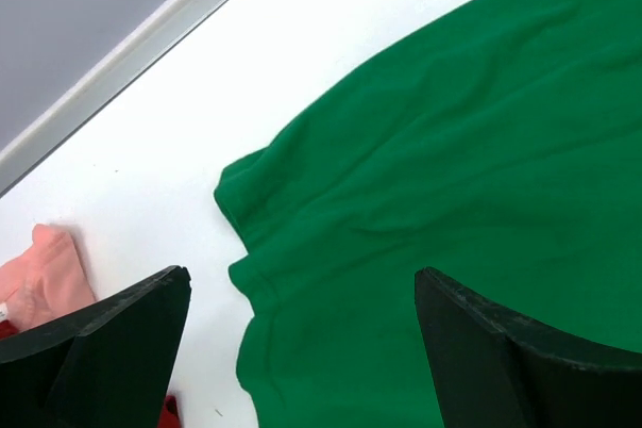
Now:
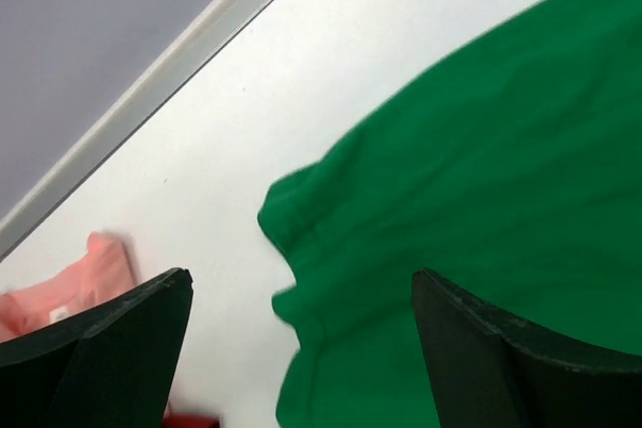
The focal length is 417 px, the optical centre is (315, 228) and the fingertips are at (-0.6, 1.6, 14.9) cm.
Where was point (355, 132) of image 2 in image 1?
[301, 118]
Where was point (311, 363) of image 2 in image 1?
[267, 325]
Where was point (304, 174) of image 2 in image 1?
[255, 157]
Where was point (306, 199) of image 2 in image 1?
[259, 176]
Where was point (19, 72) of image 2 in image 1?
out of view
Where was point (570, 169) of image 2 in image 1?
[475, 145]
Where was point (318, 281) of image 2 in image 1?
[271, 251]
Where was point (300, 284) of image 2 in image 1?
[253, 255]
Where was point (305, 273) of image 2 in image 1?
[258, 243]
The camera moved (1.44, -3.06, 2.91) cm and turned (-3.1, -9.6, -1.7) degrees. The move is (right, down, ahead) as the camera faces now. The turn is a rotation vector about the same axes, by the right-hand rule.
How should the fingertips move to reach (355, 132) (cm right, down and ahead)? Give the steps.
Same point in image 1: (301, 118)
Lens distortion: small
With the camera's turn undone = (301, 118) rotated by (3.1, 9.6, 1.7) degrees = (375, 93)
Parallax in y = 93 - 132 = -39 px
Pixels from centre = 93 - 228 = -135 px
Depth = (focal length × move down - pixels from centre × move ahead) / parallax = (417 × (-3.06) - (-135) × 2.91) / (-39) = (-1276.02 - (-392.85)) / (-39) = -883.17 / (-39) = 22.6 cm
Right of the camera = (x - centre x) × depth / focal length = (355 - 315) × 22.6 / 417 = 2.2 cm
Down from the camera = (y - centre y) × depth / focal length = (132 - 228) × 22.6 / 417 = -5.2 cm
From the fingertips = (right, down, depth) - fingertips = (2.2, -5.2, 22.6) - (-0.6, 1.6, 14.9) = (2.8, -6.8, 7.7) cm
Between the fingers? no
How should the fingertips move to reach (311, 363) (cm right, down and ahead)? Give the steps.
Same point in image 1: (267, 325)
Lens distortion: small
With the camera's turn undone = (267, 325) rotated by (3.1, 9.6, 1.7) degrees = (335, 301)
Parallax in y = 301 - 363 = -62 px
Pixels from centre = 301 - 228 = 73 px
Depth = (focal length × move down - pixels from centre × move ahead) / parallax = (417 × (-3.06) - 73 × 2.91) / (-62) = (-1276.02 - 212.43) / (-62) = -1488.45 / (-62) = 24.0 cm
Right of the camera = (x - centre x) × depth / focal length = (311 - 315) × 24.0 / 417 = -0.2 cm
Down from the camera = (y - centre y) × depth / focal length = (363 - 228) × 24.0 / 417 = 7.8 cm
From the fingertips = (right, down, depth) - fingertips = (-0.2, 7.8, 24.0) - (-0.6, 1.6, 14.9) = (0.4, 6.2, 9.1) cm
Between the fingers? no
